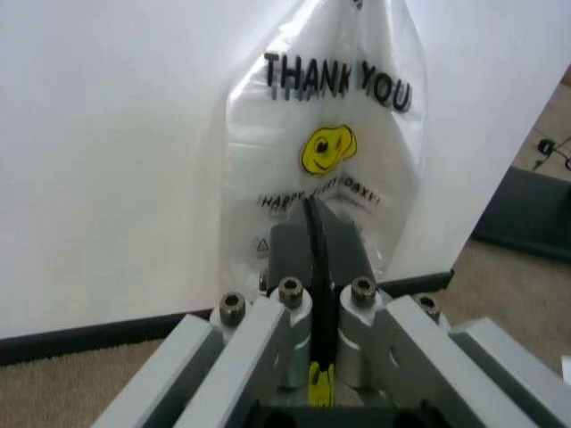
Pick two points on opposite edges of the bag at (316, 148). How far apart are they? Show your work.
True size ≈ 28.7 cm
Edges: (228, 145), (422, 153)
Size in the image = √((422 - 228)² + (153 - 145)²) = 194 px
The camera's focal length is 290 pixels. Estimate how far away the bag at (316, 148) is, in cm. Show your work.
Depth = focal length · true size / size in the image = 290 · 28.7 / 194 = 42.9 cm
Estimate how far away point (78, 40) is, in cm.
31.6
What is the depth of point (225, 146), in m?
0.390
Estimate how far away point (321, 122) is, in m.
0.414
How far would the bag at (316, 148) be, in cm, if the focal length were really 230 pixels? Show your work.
Depth = focal length · true size / size in the image = 230 · 28.7 / 194 = 34.0 cm
